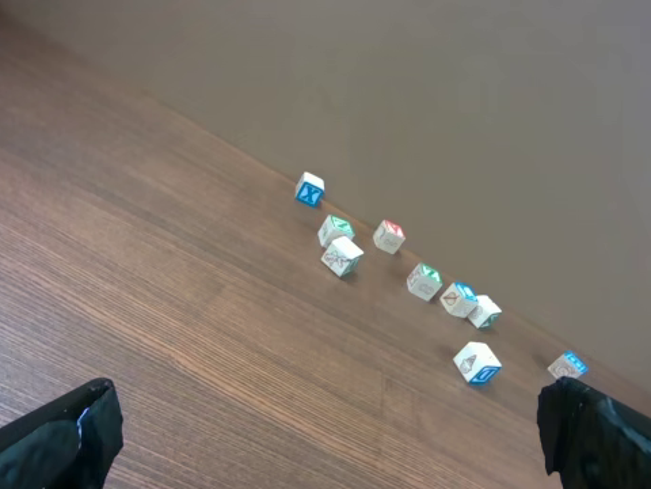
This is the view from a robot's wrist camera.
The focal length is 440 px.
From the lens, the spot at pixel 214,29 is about 560mm away.
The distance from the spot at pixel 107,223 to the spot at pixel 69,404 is 321mm.
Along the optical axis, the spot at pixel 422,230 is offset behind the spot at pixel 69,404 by 552mm.
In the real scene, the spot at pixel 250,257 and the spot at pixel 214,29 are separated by 321mm, point to point.
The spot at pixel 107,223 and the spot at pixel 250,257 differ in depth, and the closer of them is the spot at pixel 107,223.
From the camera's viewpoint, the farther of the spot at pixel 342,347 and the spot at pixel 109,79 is the spot at pixel 109,79.
